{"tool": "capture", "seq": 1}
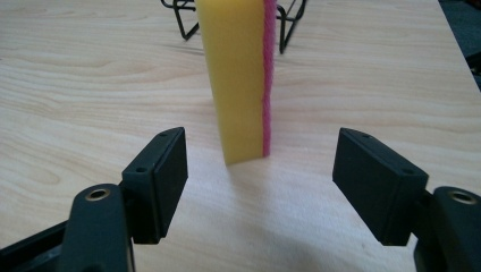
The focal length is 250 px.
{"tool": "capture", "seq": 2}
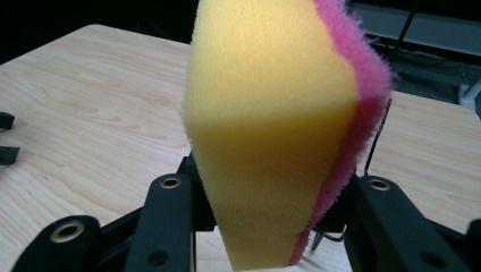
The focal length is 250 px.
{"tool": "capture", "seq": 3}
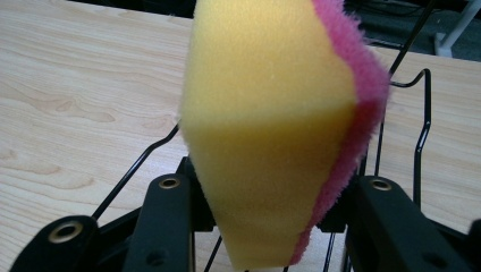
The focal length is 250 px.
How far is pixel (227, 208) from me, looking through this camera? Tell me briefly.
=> Looks like 59mm.
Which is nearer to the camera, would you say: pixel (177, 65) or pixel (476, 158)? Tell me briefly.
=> Looks like pixel (476, 158).
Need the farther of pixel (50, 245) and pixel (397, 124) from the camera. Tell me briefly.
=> Looks like pixel (397, 124).
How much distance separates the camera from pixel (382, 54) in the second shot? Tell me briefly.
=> Looks like 1669mm.
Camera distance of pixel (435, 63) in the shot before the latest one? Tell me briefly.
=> Around 1592mm.
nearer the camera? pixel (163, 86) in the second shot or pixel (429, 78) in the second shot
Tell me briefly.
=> Pixel (163, 86) in the second shot.
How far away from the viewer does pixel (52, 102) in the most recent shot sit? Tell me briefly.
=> About 243mm.
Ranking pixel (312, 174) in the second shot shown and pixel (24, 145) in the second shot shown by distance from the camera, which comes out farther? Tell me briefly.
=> Pixel (24, 145) in the second shot shown is more distant.
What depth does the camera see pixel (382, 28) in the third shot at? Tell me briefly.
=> It's 1413mm away.
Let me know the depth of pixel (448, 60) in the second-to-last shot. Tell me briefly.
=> 1579mm.
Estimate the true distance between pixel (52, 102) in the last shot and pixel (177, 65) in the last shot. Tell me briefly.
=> approx 128mm
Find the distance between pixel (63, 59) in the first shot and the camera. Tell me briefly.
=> Close to 265mm.
